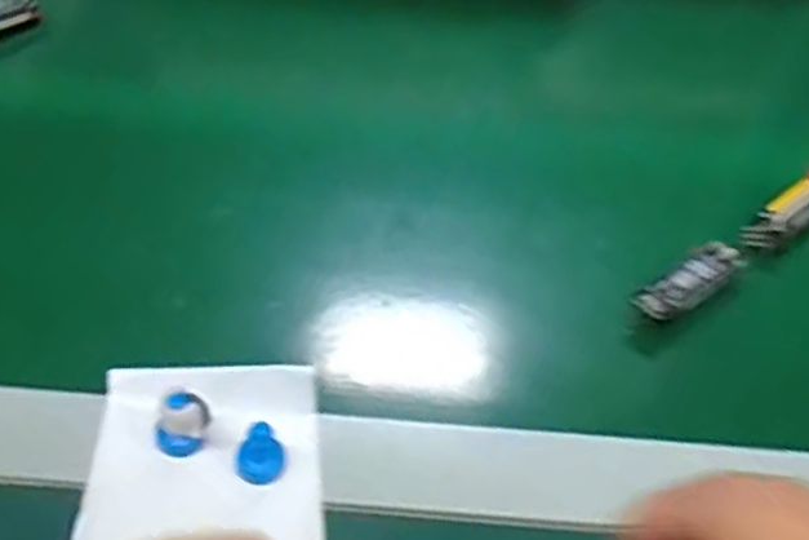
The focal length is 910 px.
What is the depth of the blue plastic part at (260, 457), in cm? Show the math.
Edge pixels: (260, 421), (260, 485)
True span ≈ 2.4 cm
Span in pixels = 485 - 421 = 64 px
Distance from the camera = focal length · true span / span in pixels = 910 · 2.4 / 64 = 34.1 cm
